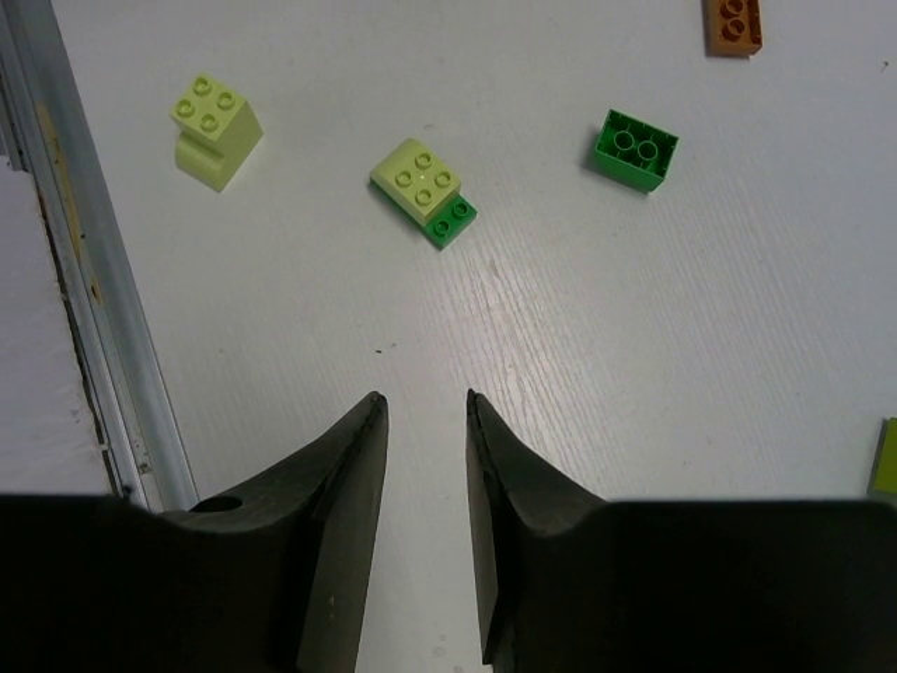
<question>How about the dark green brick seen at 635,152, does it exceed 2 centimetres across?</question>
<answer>Yes</answer>
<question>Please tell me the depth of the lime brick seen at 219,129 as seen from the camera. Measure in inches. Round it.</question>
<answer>That's 12 inches.</answer>
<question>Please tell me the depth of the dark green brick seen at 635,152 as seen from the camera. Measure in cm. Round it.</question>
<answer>Estimated at 34 centimetres.</answer>
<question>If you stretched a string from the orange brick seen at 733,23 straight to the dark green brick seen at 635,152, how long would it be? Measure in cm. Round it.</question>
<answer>Best guess: 13 centimetres.</answer>
